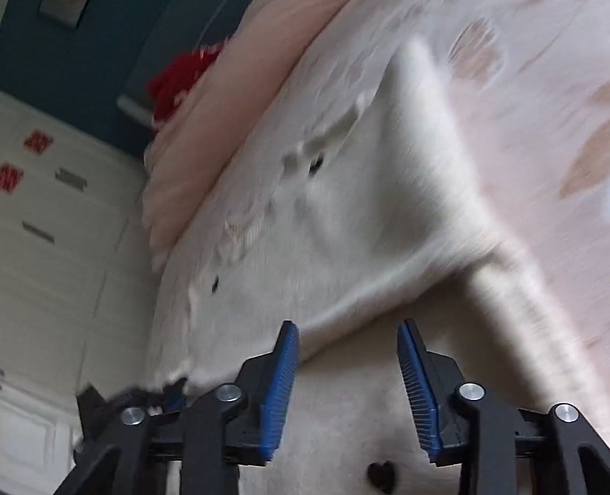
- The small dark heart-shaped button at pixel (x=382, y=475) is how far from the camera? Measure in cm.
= 12.7
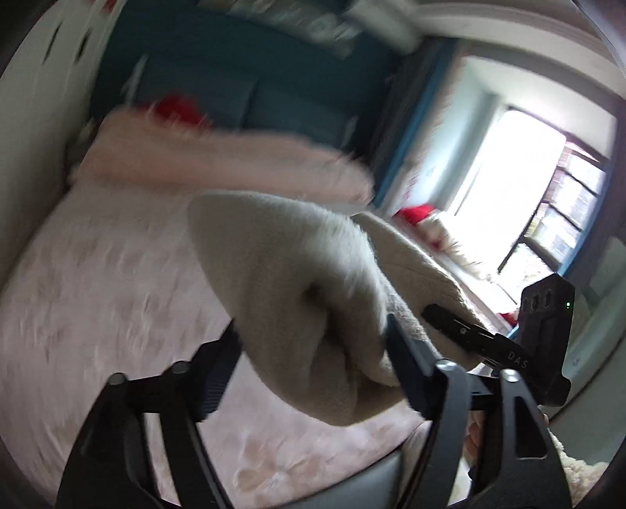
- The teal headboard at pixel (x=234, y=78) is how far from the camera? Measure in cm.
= 135.6
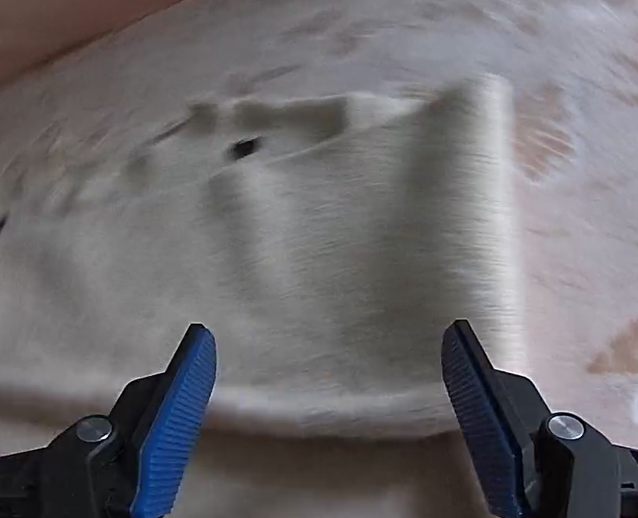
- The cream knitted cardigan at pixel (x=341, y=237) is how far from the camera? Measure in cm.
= 22.2
